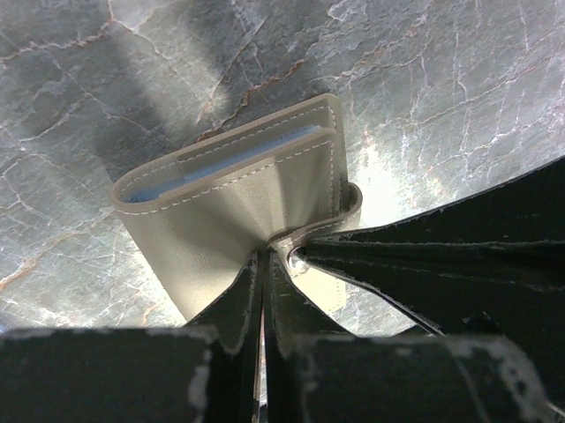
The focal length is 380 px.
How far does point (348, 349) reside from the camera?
0.106 ft

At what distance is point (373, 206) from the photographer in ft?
0.599

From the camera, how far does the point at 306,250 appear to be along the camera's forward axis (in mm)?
146

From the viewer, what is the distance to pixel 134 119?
4.27 inches

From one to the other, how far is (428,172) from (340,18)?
0.093 m

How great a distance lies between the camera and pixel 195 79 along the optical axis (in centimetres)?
10.9

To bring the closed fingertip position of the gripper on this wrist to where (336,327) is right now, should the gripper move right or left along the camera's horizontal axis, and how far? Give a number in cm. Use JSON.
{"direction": "right", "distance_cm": 1.9}

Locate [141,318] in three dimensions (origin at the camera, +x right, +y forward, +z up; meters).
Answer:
(-0.061, 0.163, -0.047)

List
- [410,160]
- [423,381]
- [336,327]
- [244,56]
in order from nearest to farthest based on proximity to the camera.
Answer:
1. [423,381]
2. [336,327]
3. [244,56]
4. [410,160]

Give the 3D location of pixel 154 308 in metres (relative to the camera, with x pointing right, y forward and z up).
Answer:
(-0.055, 0.163, -0.042)

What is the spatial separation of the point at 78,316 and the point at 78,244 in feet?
0.126

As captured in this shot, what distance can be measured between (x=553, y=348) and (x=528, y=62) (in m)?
0.145

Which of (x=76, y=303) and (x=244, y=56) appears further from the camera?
(x=76, y=303)

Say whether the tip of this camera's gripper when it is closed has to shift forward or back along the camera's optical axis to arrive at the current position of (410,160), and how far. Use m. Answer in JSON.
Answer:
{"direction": "forward", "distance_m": 0.024}

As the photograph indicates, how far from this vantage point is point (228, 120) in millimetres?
122

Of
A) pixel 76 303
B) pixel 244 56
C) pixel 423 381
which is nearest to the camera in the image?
pixel 423 381

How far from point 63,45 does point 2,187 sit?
0.146 ft

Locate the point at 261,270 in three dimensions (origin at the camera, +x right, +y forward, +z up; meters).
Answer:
(-0.007, 0.120, -0.019)

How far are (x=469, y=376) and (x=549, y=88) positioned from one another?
0.655 ft

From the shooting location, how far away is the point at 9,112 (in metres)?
0.094

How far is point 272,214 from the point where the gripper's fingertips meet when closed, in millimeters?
22

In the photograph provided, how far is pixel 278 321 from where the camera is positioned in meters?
0.081

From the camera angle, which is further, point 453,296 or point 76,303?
point 76,303

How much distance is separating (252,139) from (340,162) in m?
0.032

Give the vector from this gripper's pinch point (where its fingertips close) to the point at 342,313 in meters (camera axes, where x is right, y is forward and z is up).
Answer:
(0.044, 0.088, -0.044)

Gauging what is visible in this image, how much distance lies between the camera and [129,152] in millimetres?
114

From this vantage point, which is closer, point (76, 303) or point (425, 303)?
point (425, 303)
